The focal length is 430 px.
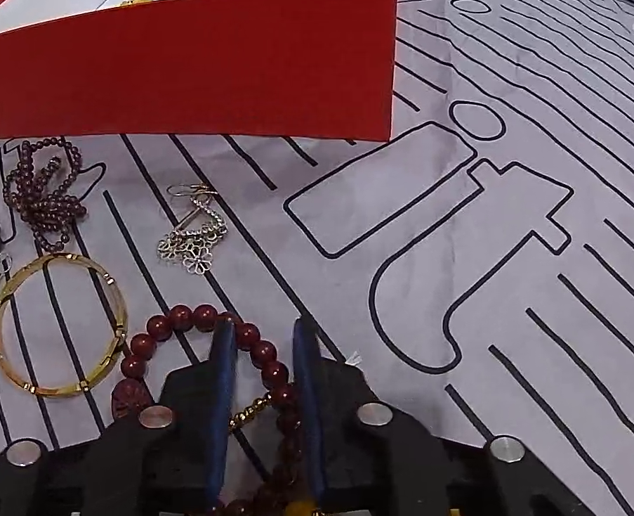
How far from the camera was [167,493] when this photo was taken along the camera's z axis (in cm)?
6.4

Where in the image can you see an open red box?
(192, 77)

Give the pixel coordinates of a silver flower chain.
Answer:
(196, 239)

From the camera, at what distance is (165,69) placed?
146mm

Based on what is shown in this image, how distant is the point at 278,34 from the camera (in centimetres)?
13.0

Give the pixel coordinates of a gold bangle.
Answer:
(59,323)

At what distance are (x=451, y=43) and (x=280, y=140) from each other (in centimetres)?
11.5

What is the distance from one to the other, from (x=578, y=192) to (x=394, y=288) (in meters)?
0.09

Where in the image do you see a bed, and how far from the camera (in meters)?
(613, 246), 0.137 meters

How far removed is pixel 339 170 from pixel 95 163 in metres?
0.11

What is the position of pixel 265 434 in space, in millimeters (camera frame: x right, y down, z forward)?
(-13, 50, 116)

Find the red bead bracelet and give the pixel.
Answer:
(185, 320)

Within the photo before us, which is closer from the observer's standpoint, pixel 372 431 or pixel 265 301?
pixel 372 431

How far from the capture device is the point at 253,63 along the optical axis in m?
0.14

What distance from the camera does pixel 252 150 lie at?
0.557 feet

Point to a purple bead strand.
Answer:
(48, 193)

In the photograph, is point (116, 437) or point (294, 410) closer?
point (116, 437)

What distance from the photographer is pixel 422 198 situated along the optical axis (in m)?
0.15

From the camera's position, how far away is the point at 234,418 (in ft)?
0.39

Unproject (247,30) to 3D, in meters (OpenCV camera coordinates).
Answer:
(-0.022, -0.075, 0.129)

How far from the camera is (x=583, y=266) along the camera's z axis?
0.13m

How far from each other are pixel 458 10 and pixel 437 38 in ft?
0.14

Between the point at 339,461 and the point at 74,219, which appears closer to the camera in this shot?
the point at 339,461
